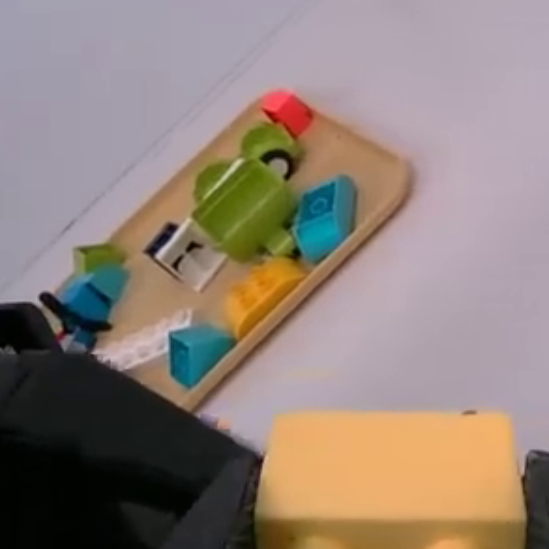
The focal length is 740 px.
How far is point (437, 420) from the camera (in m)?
0.096
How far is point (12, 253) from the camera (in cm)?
72.7
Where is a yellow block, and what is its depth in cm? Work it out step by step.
Pixel: (253, 298)
Edge pixels: (229, 319), (292, 260)
Span in the image = √((292 - 229)² + (319 - 260)²) = 86 px
True span ≈ 5.5 cm
Depth = focal length × true span / span in the image = 740 × 5.5 / 86 = 47.3 cm
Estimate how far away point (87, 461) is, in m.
0.110
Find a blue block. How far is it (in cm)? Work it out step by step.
Pixel: (199, 345)
Edge pixels: (170, 372), (214, 326)
Span in the image = √((214 - 170)² + (372 - 326)²) = 64 px
True span ≈ 4.0 cm
Depth = focal length × true span / span in the image = 740 × 4.0 / 64 = 46.2 cm
